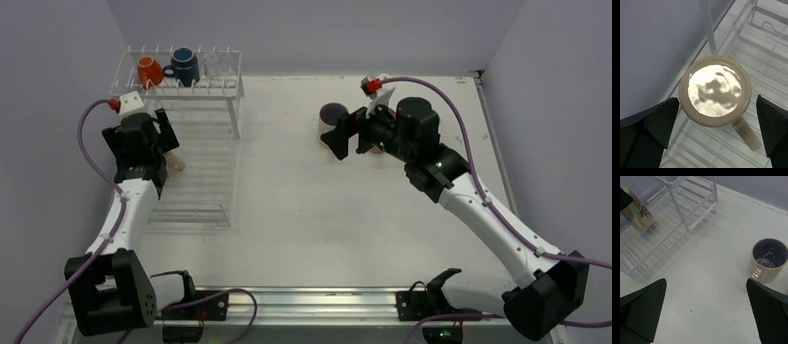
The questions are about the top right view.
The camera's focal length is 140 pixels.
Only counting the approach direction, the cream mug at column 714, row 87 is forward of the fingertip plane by 1 centimeter.
